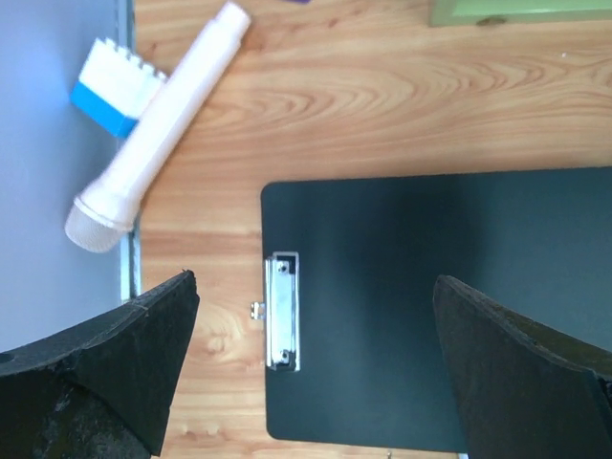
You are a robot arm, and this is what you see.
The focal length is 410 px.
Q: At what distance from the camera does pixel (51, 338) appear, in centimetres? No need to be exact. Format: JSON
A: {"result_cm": 9}
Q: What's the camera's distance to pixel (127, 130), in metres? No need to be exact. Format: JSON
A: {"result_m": 0.35}
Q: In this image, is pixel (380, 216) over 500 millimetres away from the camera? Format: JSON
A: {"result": false}
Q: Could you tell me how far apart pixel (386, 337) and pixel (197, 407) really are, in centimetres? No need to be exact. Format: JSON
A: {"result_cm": 18}
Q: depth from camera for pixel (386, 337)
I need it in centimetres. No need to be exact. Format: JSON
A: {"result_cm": 33}
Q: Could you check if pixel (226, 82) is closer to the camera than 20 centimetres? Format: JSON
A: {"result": false}
